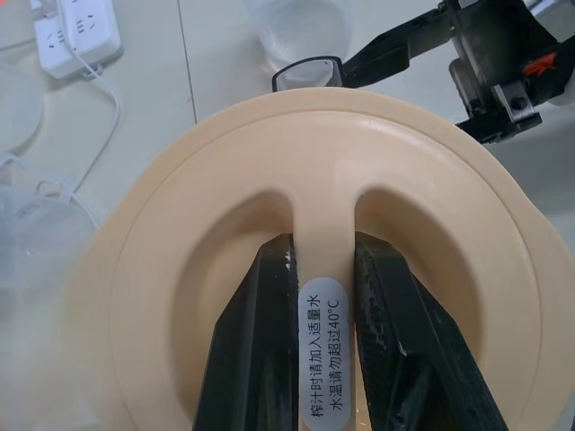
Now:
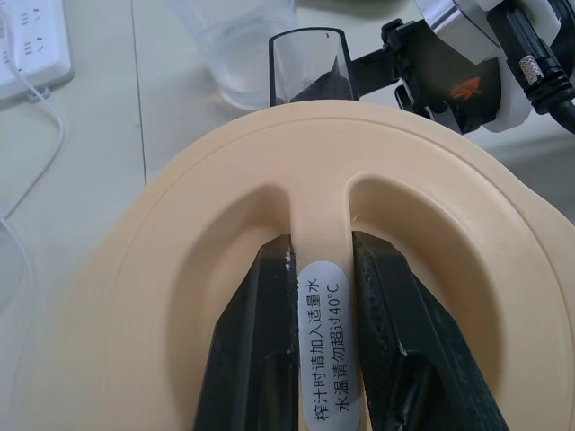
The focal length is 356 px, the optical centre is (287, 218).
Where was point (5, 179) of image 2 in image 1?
[70, 155]
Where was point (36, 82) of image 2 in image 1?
[90, 60]
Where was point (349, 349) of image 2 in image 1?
moved
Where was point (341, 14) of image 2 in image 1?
out of view
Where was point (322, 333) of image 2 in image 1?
moved
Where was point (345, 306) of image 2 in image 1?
moved
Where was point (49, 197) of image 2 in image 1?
[112, 171]
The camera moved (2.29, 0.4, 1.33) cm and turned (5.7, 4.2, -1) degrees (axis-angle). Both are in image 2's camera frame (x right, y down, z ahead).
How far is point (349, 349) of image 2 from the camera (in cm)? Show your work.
In image 1: it moved, so can't triangulate
Estimated depth ~ 7.8 cm
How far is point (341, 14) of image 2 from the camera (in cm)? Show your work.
In image 1: out of view, so can't triangulate
Estimated depth ~ 33.1 cm
